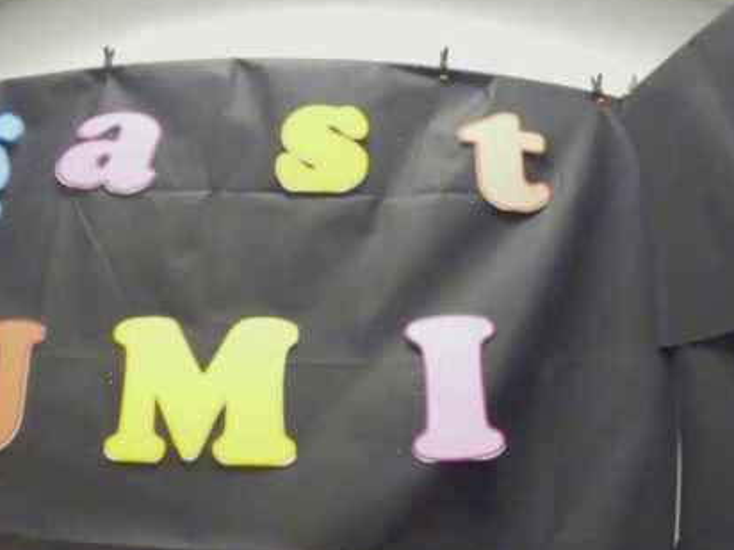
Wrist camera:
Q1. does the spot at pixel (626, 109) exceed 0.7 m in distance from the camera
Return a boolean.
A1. True

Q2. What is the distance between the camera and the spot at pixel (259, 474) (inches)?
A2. Roughly 37.0 in.

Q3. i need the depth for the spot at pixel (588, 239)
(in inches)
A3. About 46.2 in.

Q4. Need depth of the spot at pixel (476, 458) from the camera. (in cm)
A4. Estimated at 95.9 cm.

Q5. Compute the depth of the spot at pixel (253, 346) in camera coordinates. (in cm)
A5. 103.8 cm from the camera.

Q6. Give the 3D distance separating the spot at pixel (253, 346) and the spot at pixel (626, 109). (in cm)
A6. Straight line: 112.9 cm.

